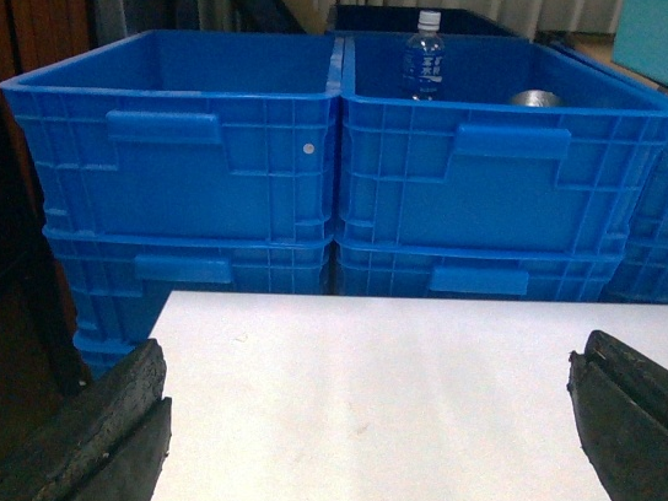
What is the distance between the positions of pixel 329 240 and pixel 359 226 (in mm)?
36

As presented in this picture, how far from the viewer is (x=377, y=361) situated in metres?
0.463

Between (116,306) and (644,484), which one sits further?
(116,306)

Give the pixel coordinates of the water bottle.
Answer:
(421, 54)

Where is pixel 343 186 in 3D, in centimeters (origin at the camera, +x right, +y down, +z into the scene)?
(1.0, -6.8, 51.9)

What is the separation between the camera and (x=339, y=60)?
598 mm

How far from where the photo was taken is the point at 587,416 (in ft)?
0.326

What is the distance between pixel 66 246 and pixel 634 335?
59.9cm

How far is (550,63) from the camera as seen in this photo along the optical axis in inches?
29.25

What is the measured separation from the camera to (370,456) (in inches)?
14.72

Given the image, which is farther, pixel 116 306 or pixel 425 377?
pixel 116 306

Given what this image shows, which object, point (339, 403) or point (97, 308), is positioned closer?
point (339, 403)

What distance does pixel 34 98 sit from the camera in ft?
1.455

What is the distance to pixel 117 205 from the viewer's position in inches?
19.93

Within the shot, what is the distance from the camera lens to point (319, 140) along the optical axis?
1.545ft

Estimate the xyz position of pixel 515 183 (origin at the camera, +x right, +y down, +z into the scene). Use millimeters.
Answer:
(178, -66, 490)

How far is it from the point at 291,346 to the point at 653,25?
0.541 meters

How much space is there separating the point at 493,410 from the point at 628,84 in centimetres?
40.0
